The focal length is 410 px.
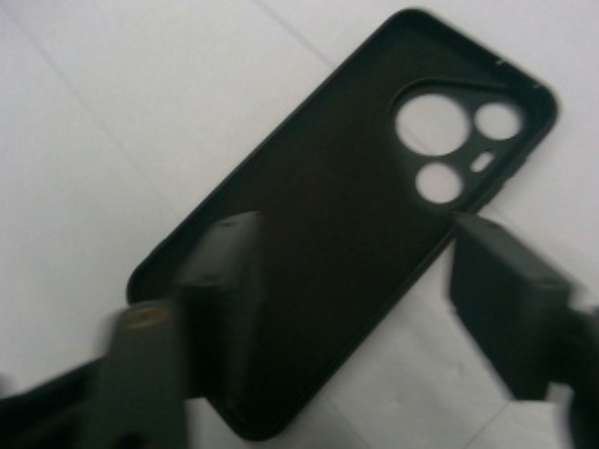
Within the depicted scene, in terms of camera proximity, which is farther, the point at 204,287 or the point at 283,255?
the point at 283,255

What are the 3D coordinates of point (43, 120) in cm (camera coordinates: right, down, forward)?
(-11.7, -4.8, 19.2)

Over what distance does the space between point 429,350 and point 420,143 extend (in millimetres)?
80

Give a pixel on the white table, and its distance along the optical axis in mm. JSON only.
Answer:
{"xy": [62, 141], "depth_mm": 187}

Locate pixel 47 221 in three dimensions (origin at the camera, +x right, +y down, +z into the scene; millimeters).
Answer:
(-107, -1, 177)

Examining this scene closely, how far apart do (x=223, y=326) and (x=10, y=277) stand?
0.472 ft

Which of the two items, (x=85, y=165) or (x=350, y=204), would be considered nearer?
(x=350, y=204)

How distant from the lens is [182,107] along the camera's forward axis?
18.3cm

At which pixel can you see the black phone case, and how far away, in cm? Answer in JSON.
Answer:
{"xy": [343, 232], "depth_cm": 15.6}

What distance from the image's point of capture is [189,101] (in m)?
0.183

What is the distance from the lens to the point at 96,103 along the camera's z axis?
0.623 ft

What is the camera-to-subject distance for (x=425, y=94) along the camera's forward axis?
0.168 m

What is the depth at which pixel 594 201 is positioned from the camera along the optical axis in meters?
0.147

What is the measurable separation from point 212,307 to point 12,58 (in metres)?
0.204

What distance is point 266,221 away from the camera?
0.529ft

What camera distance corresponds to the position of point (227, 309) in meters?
0.074

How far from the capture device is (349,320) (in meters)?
0.147

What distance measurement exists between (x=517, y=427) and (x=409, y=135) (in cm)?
11.2

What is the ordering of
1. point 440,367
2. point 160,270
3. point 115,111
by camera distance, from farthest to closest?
1. point 115,111
2. point 160,270
3. point 440,367
